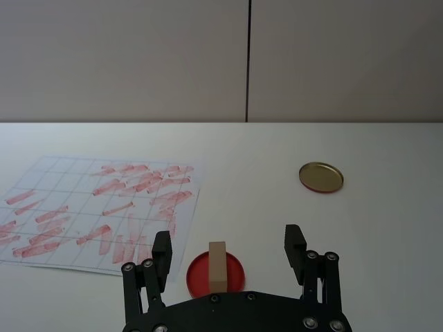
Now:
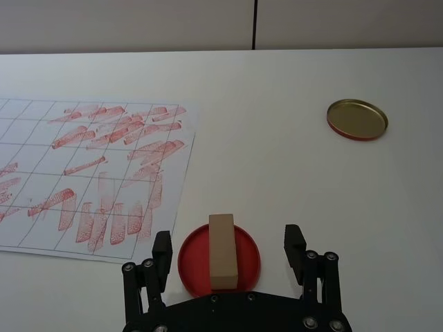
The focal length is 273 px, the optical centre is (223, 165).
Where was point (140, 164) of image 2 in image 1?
[159, 208]
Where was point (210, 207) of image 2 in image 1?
[210, 240]
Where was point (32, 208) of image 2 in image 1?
[80, 238]
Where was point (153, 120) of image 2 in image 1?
[169, 175]
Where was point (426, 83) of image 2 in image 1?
[376, 150]
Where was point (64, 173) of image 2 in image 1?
[103, 214]
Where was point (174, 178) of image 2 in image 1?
[184, 219]
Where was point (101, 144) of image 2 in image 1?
[130, 192]
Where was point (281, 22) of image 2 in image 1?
[266, 104]
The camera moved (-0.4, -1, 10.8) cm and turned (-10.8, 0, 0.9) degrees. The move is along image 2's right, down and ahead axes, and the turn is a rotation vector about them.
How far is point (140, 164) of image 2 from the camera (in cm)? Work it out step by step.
Same point in image 1: (159, 208)
Lens distortion: small
With the camera's turn undone = (159, 208) rotated by (10.8, 0, -0.9) degrees = (160, 157)
Shift in x = 160 − 140 = 20 px
Pixels from centre = 160 − 223 = -63 px
Depth = (focal length × move right − pixels from centre × move ahead) ÷ shift = (273 × (-0.4) − (-63) × 10.8) ÷ 20 = (-109.2 − (-680.4)) ÷ 20 = 571.2 ÷ 20 = 28.6 cm
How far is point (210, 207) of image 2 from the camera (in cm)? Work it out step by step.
Same point in image 1: (210, 240)
Lens distortion: small
With the camera's turn undone = (210, 240) rotated by (10.8, 0, -0.9) degrees = (211, 187)
Shift in y = 187 − 207 = -20 px
Pixels from centre = 187 − 165 = 22 px
Depth = (focal length × move down − pixels from centre × move ahead) ÷ shift = (273 × (-1) − 22 × 10.8) ÷ (-20) = (-273 − 237.6) ÷ (-20) = -510.6 ÷ (-20) = 25.5 cm
